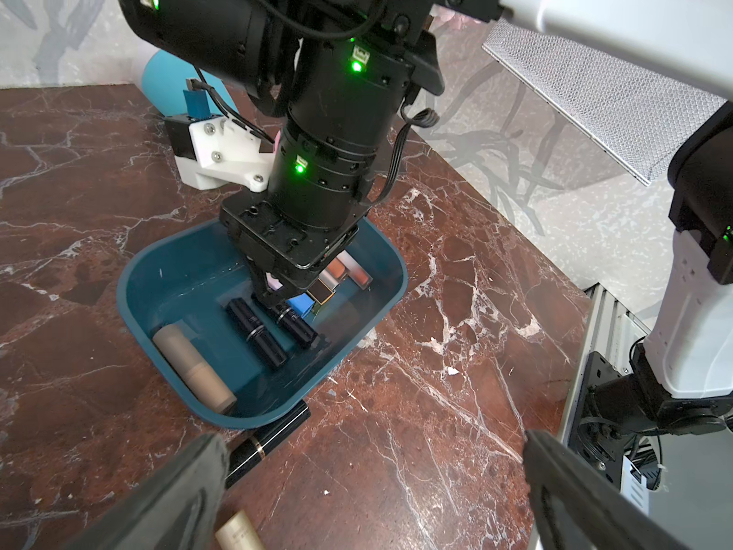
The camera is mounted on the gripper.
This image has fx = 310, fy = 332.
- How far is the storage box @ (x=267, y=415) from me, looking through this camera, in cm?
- Approx. 21.5 centimeters.
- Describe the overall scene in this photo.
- A black and white robot arm reaches down into an open container holding several small tubes and other little items. The container sits on a reddish-brown marbled surface, with more tubes lying nearby. Another part of a robot is visible on the right, and a pale patterned wall is behind.
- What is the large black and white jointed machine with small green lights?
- A robot arm
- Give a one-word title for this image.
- Robotics
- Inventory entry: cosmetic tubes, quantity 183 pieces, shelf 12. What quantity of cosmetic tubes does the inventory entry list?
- The entry lists 183 pieces.
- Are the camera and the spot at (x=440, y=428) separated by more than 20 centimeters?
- Yes.
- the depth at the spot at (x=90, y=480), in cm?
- Approx. 21.3 centimeters.
